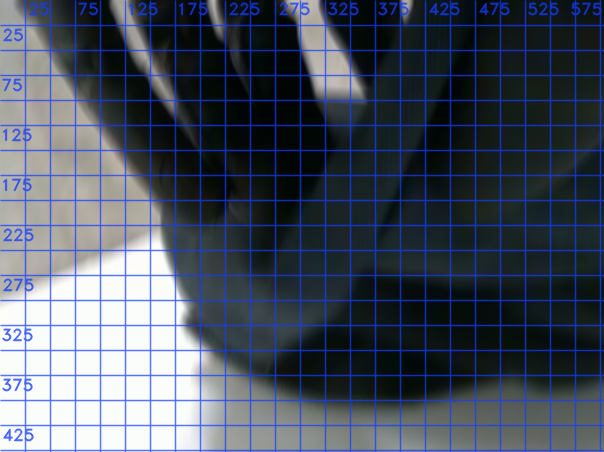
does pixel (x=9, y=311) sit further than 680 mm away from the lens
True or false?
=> false
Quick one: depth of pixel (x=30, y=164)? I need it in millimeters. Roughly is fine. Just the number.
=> 536
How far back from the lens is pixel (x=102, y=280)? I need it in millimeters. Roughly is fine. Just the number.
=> 510
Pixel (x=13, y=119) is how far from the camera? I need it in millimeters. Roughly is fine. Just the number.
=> 524
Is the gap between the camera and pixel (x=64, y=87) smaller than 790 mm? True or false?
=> true
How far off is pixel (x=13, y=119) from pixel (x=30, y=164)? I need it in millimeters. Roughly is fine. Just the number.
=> 43
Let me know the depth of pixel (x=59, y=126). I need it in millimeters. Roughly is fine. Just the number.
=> 544
